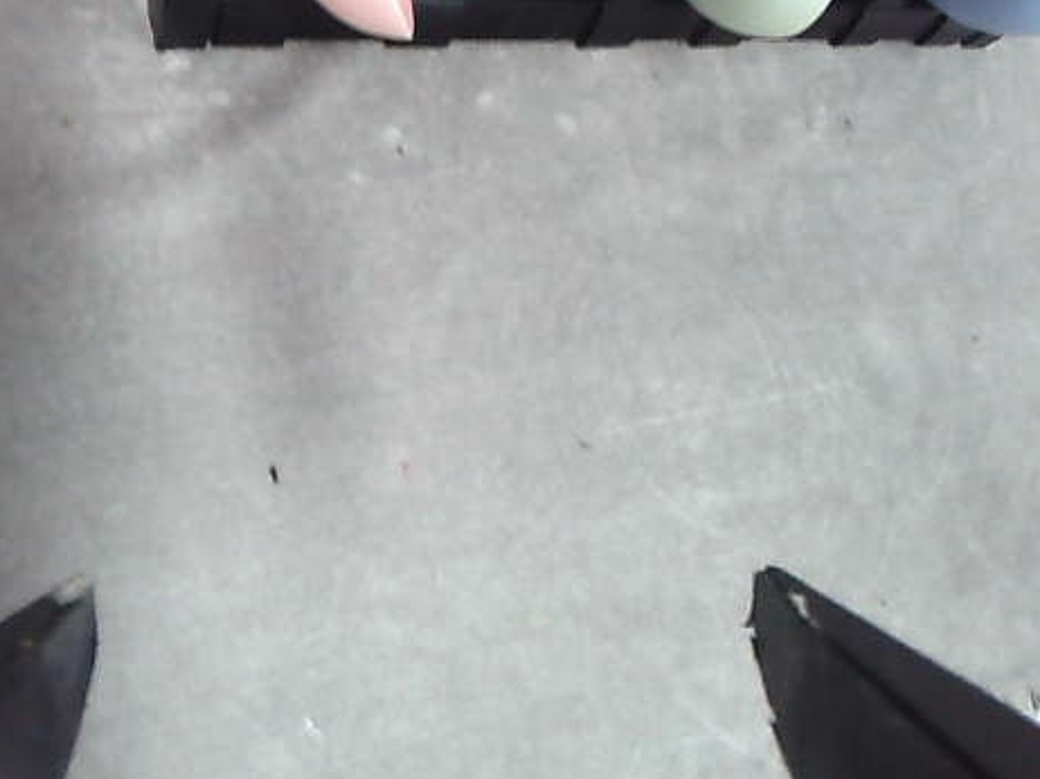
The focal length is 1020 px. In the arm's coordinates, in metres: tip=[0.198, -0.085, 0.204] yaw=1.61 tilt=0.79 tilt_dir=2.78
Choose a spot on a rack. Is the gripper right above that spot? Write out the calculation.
Rack: at (196, 12)
Spot straight below the gripper: (188, 686)
Gap right in the image ≈ -0.017 m
Gap up in the image ≈ 0.198 m
Image right, in the arm's axes = (cos(yaw), sin(yaw)) = (cos(1.61), sin(1.61)) = (-0.039, 0.999)
Image up, in the arm's axes = (-sin(yaw), cos(yaw)) = (-0.999, -0.039)
Move = gap right × image right + gap up × image up = -0.017 × (-0.039, 0.999) + 0.198 × (-0.999, -0.039) = (-0.197, -0.025) m
Goal = tip + move = (0.198, -0.085) + (-0.197, -0.025) = (0.001, -0.110) m
Length of the move = √((-0.197)² + (-0.025)²) = 0.199 m
Lined up (within 0.02 m)? 0.199 ≥ 0.02, so no
